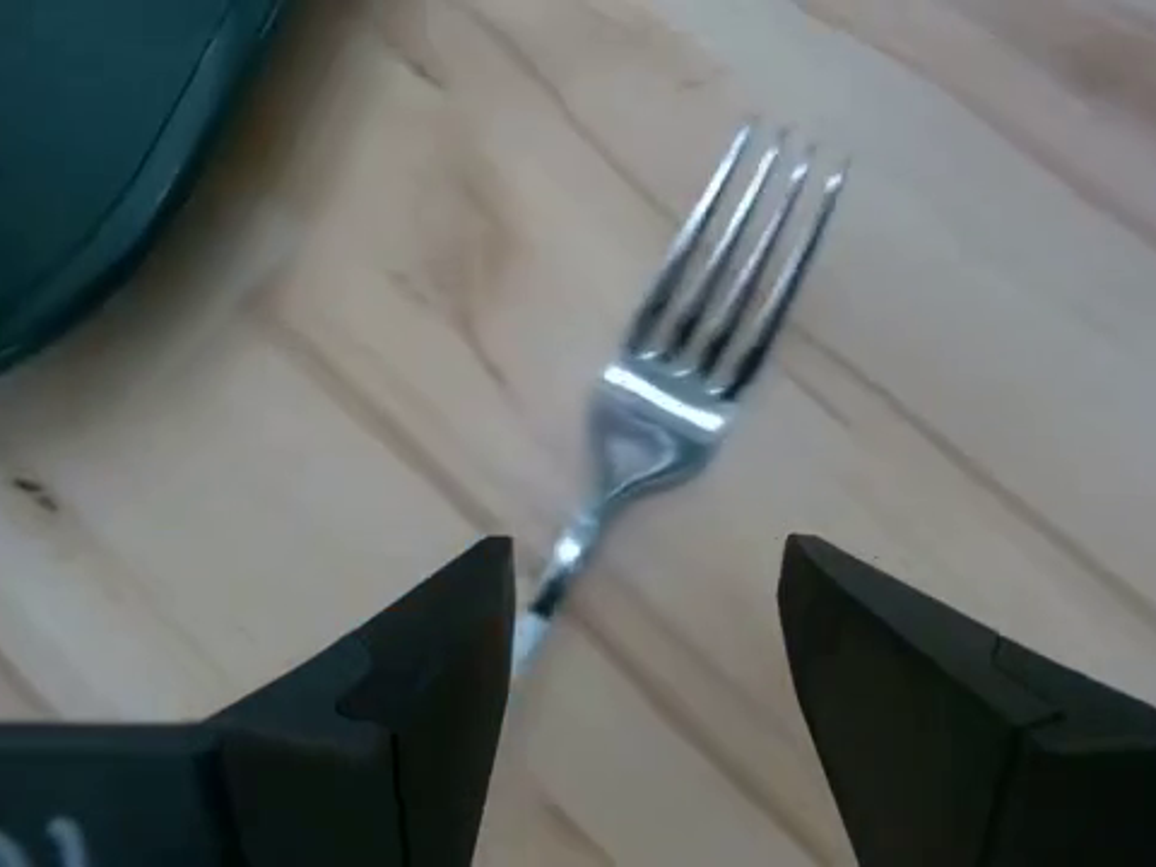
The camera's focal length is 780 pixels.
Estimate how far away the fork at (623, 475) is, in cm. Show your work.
Actual size: about 12.9 cm
Edge pixels: (517, 672), (804, 143)
Size in pixels = sqrt((804 - 517)^2 + (672 - 143)^2) = 602 px
Depth = focal length * actual size / size in pixels = 780 * 12.9 / 602 = 16.7 cm
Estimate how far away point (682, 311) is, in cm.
16.4
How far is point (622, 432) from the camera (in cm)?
15.6
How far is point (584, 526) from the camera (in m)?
0.15
